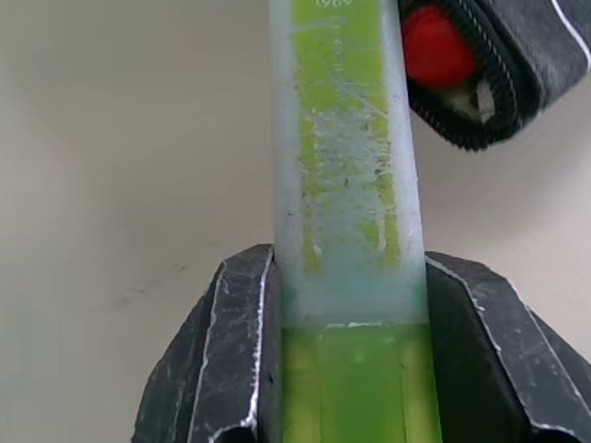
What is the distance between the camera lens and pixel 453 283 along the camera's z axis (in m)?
0.080

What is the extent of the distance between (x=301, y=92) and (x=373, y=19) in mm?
20

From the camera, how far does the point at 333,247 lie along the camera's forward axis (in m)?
0.089

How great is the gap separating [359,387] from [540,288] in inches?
3.29

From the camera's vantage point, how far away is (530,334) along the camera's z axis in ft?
0.223

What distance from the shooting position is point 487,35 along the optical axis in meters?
0.113

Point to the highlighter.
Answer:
(339, 116)

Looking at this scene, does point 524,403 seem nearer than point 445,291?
Yes

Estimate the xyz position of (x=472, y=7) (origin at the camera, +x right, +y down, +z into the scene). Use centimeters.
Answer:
(3.6, -4.3, 11.4)

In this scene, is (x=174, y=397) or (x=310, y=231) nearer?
(x=174, y=397)

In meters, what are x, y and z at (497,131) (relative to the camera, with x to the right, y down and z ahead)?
(0.043, -0.019, 0.121)

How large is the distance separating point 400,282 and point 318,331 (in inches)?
0.57

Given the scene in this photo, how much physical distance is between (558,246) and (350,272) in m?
0.088

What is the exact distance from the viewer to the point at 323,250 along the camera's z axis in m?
0.089

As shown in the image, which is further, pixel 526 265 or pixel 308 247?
pixel 526 265

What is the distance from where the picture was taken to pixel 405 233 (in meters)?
0.090

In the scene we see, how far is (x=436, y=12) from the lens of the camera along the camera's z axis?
0.114m

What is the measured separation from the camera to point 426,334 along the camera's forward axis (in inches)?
3.35
